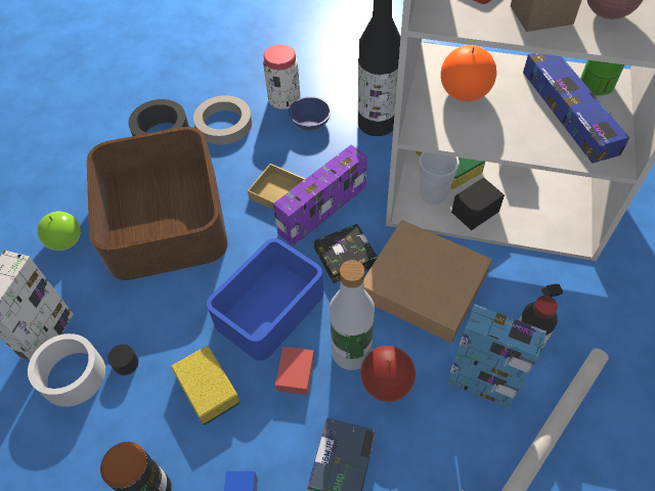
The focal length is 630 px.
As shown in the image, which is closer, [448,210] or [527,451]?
[527,451]

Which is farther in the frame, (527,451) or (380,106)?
(380,106)

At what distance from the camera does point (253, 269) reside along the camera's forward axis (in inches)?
38.83

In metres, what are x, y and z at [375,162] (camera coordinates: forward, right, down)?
(1.164, 0.089, -0.155)

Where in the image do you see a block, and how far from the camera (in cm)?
[295, 370], 90.8 cm

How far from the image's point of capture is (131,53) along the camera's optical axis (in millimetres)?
1359

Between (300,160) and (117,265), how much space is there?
38.3 cm

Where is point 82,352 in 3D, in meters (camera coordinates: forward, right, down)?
(0.959, -0.372, 0.162)

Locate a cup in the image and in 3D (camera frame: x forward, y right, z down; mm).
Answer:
[433,183], at (1037, 176, -103)

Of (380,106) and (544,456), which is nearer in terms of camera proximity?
(544,456)

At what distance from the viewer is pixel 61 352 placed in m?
0.947

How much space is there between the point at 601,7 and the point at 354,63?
2.167 ft

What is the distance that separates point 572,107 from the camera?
892 mm

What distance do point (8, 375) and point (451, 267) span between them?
68.9 centimetres

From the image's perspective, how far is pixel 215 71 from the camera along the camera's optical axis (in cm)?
132.0

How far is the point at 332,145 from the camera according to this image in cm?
119.0

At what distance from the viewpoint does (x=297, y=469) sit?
85.3cm

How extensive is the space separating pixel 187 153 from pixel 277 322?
1.358 feet

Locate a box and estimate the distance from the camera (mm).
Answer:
(477, 204), 1030 mm

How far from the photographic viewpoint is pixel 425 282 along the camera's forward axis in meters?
0.963
